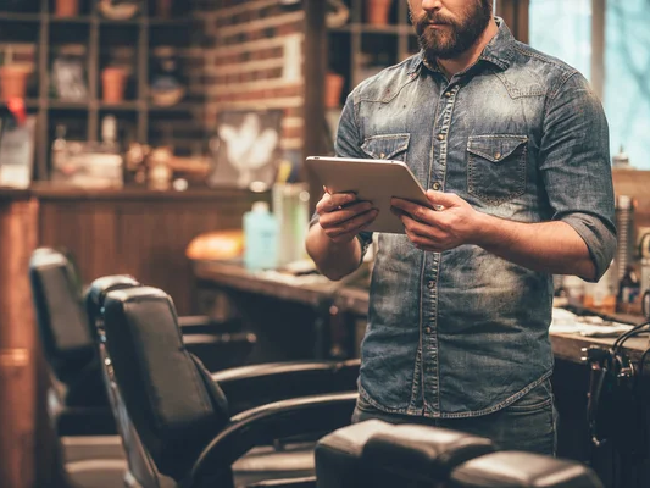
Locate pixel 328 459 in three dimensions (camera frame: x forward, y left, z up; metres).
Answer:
(0.93, 0.00, -0.19)

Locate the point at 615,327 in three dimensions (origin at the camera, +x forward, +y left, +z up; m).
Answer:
(2.15, -0.61, -0.17)

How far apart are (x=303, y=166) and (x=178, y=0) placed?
2463 millimetres

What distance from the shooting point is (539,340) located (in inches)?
67.0

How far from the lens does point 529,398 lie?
65.7 inches

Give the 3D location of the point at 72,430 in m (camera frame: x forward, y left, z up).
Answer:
(3.19, 0.78, -0.57)

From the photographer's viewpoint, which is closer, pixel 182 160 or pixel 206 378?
pixel 206 378

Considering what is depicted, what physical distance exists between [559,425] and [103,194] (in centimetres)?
242

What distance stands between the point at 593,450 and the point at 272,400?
2.67ft

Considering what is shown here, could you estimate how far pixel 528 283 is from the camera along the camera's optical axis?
5.56 ft

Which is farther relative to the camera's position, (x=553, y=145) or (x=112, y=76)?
(x=112, y=76)

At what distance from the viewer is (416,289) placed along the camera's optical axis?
1.74 meters

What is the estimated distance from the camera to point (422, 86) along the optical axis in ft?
5.94

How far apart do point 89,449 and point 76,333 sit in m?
0.45

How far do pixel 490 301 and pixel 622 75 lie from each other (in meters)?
1.36

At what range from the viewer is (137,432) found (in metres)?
2.07

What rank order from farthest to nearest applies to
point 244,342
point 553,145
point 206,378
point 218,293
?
point 218,293 > point 244,342 > point 206,378 > point 553,145

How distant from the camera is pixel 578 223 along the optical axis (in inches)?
63.0

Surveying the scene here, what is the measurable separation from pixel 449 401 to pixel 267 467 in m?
0.95

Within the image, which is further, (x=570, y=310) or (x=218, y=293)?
(x=218, y=293)

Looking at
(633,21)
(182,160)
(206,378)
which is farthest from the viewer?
(182,160)

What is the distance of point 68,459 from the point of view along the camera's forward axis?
3.27 metres

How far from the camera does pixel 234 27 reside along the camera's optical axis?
5352 mm
